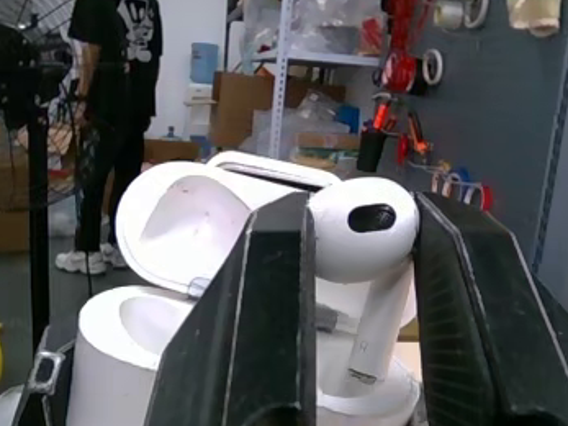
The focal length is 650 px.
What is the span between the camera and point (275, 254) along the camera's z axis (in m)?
0.075

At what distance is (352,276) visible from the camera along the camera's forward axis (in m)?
0.099

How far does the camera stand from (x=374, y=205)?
0.313 ft

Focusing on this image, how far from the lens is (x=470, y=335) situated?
64mm

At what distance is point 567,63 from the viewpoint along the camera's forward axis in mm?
927

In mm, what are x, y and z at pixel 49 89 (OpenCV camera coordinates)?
(-378, -201, 1064)

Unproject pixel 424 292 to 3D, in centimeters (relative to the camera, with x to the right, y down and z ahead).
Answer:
(1.9, 1.1, 8.8)

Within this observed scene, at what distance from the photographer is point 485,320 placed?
0.210 feet

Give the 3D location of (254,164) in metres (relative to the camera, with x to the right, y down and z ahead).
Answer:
(-0.006, -0.011, 0.147)

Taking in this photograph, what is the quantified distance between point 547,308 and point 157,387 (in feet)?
0.133

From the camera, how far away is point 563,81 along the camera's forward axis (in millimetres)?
932

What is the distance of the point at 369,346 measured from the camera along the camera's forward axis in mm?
111

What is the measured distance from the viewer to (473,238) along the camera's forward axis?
7.4 cm

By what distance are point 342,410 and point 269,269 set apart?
0.052m
